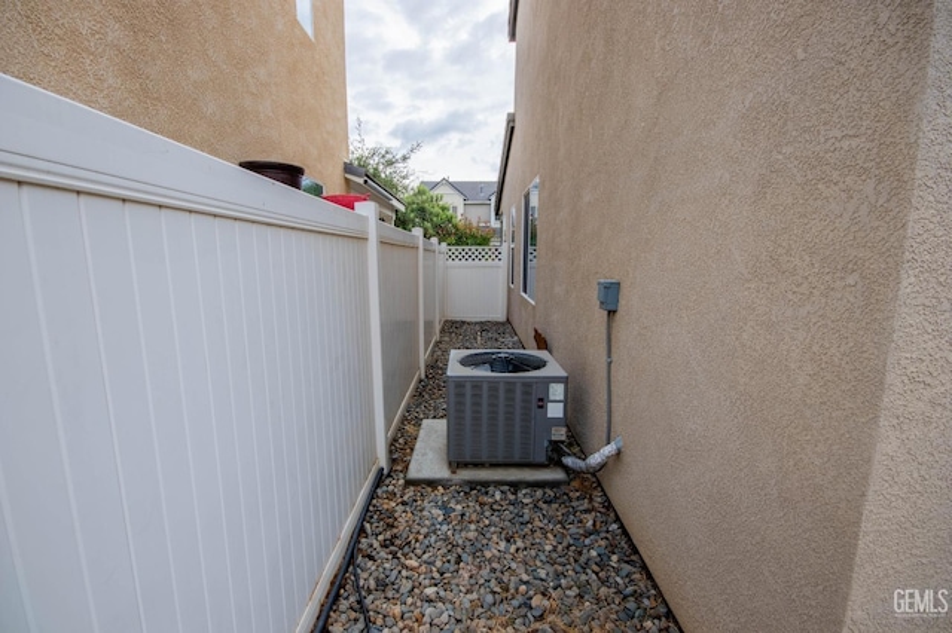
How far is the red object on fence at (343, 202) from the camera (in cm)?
274.0
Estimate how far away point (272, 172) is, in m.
1.690
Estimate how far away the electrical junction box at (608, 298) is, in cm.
231.2
